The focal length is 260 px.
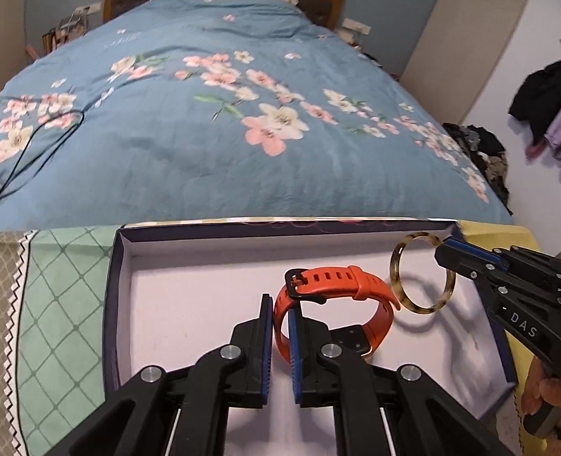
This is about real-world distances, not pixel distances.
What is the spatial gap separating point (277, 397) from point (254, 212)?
23.3 centimetres

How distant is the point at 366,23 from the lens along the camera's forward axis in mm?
1578

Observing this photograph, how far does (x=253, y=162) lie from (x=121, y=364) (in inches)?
11.40

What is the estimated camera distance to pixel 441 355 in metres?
0.17

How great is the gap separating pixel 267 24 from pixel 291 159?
4.063ft

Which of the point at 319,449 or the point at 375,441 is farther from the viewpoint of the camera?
the point at 319,449

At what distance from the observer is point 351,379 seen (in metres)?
0.06

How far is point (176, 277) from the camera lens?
0.528 ft

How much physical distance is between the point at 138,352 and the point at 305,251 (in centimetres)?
13.9

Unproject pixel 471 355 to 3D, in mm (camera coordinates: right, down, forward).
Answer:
(182, 120, 173)

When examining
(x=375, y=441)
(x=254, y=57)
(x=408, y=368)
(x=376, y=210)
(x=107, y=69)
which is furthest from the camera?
(x=254, y=57)

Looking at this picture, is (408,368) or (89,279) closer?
(408,368)

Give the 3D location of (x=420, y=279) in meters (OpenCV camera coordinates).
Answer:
(0.130, 0.047, 0.213)

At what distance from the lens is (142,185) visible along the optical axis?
0.924 feet

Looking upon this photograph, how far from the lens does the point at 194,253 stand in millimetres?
172

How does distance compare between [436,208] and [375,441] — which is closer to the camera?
[375,441]

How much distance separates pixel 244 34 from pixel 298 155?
34.91 inches

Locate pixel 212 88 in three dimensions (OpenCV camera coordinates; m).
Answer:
(-0.122, -0.253, 0.407)

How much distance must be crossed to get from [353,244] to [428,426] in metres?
0.17

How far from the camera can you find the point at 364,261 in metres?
0.21

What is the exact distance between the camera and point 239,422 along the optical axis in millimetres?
117

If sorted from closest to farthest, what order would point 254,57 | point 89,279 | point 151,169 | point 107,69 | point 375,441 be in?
point 375,441 < point 89,279 < point 151,169 < point 107,69 < point 254,57

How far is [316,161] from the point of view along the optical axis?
0.39 metres
